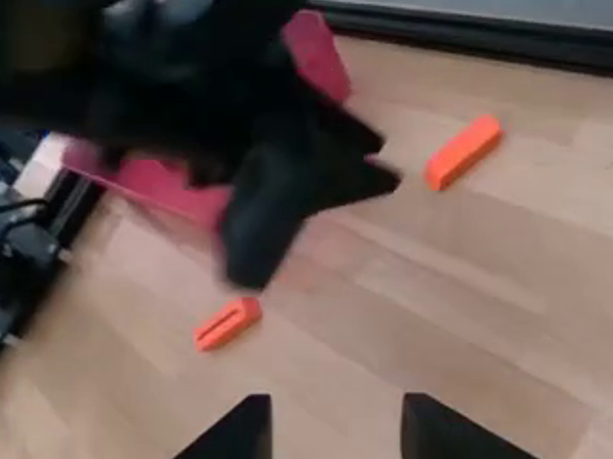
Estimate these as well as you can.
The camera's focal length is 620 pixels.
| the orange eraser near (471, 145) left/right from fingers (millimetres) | right by 116 |
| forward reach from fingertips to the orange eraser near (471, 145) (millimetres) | 339 |
